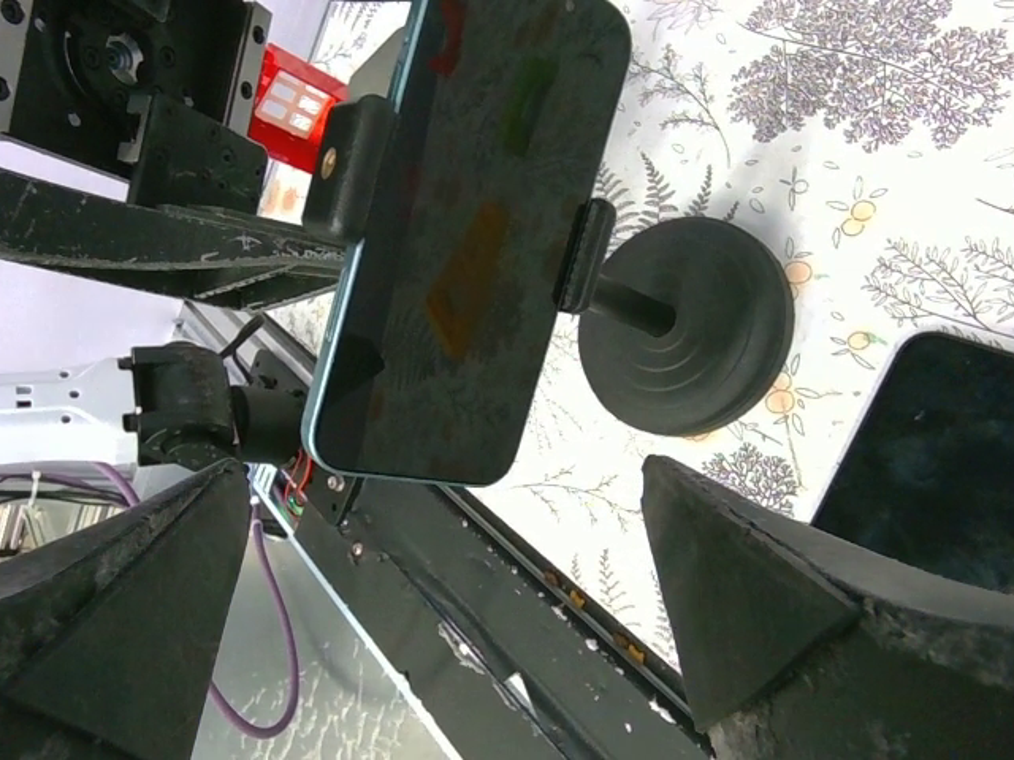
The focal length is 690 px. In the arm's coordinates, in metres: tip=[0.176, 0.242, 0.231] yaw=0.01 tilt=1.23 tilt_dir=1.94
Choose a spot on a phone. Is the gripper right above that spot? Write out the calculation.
Phone: at (981, 439)
Spot straight below the gripper: (808, 500)
Error right in the picture ≈ 0.066 m
Error up in the picture ≈ 0.020 m
Picture right, in the arm's axes = (cos(yaw), sin(yaw)) = (cos(0.01), sin(0.01)) = (1.000, 0.010)
Picture up, in the arm's axes = (-sin(yaw), cos(yaw)) = (-0.010, 1.000)
Move = error right × picture right + error up × picture up = 0.066 × (1.000, 0.010) + 0.020 × (-0.010, 1.000) = (0.066, 0.021) m
Target = tip + move = (0.176, 0.242) + (0.066, 0.021) = (0.242, 0.263) m
Length of the move = √(0.066² + 0.021²) = 0.069 m
Lined up (within 0.02 m)? 0.069 ≥ 0.02, so no
